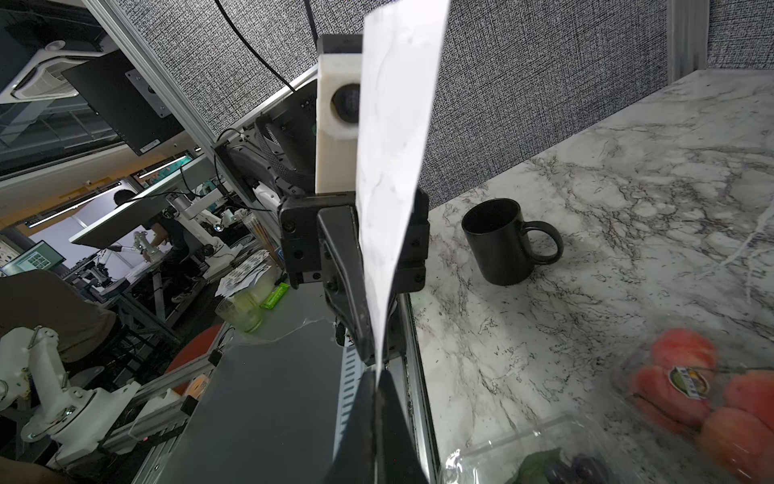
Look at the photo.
In gripper coordinates, the offset from the fingertips to the white sheet seen at (404, 29) is 0.6 centimeters to the right, 10.0 centimeters up and 1.5 centimeters forward.
To line up with the black mug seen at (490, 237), the gripper must shift right.
Measured along the approach axis, the fingertips are short of the black mug by 28.3 centimeters.
Measured along the approach axis, the fingertips are short of the red fruit box seen at (691, 380) by 8.5 centimeters.
Relative to the end effector, the red fruit box seen at (691, 380) falls on the right.
